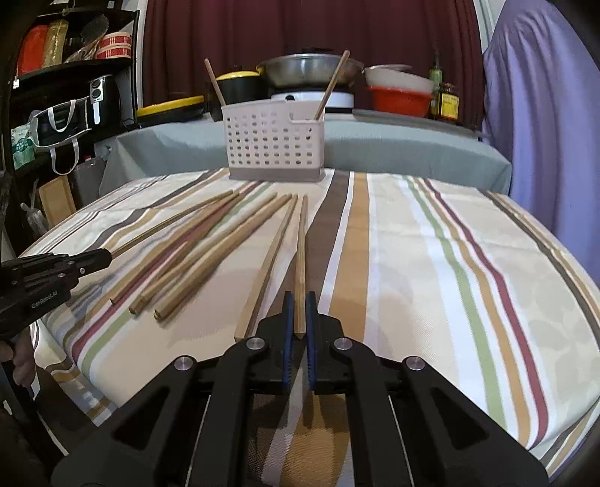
depth from camera for point column 268, row 245 21.4 cm
Point column 339, row 266 is how far from the camera? 18.3 cm
Tell me the distance from the camera to point column 386, row 165. 48.2 cm
